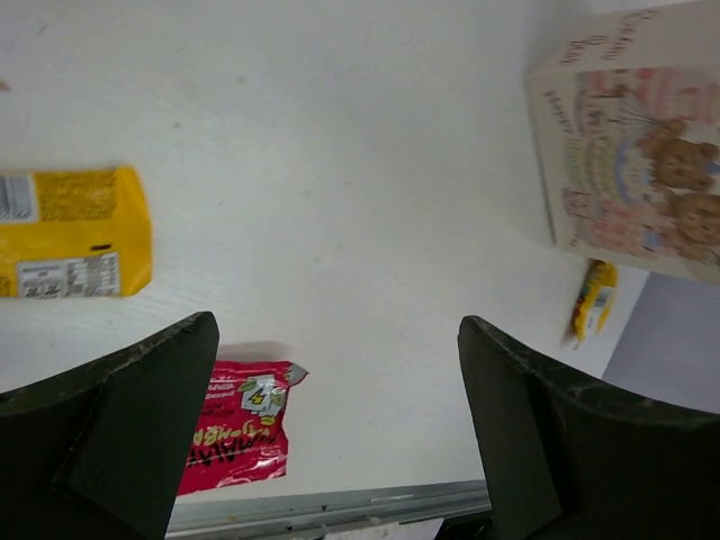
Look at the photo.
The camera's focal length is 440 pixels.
more distant of the yellow packet at [73, 231] / the spot at [189, 413]: the yellow packet at [73, 231]
the magenta packet at [237, 428] or the spot at [570, 318] in front: the magenta packet at [237, 428]
the yellow packet at [73, 231]–the spot at [502, 487] distance: 19.7 cm
the spot at [233, 227] distance from viewpoint: 26.1 cm
estimated depth of the spot at [502, 487]: 10.7 cm
